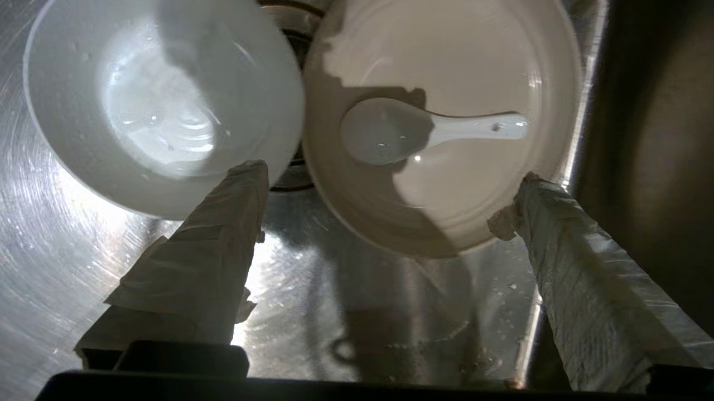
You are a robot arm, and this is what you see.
Guess how far the shallow cream round plate at (446, 111) is from the lens. No need to be exact. 23 centimetres
Quick check: how far is point (522, 166) from point (422, 106)? No need to be exact. 8 centimetres
Camera distance of point (491, 80)? No need to be exact. 23 centimetres
Please tell me the depth of the white spoon at (423, 130) as seen from the camera. No need to be exact. 23 centimetres
How far is point (522, 166) from where the picture was taken? No need to be exact. 24 centimetres
